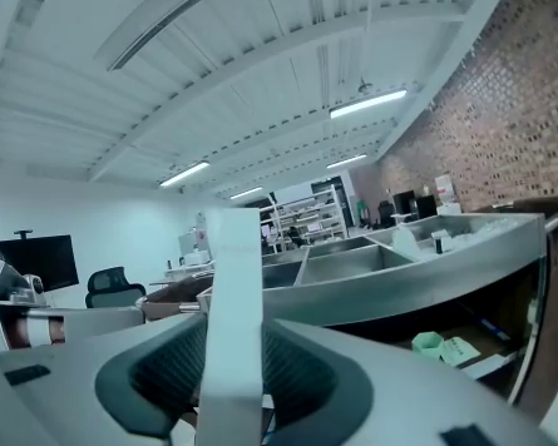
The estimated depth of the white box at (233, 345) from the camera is 0.3 feet.
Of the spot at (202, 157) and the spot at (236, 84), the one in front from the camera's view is the spot at (236, 84).
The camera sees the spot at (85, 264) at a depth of 6.2 feet.
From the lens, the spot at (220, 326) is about 0.3 feet away.
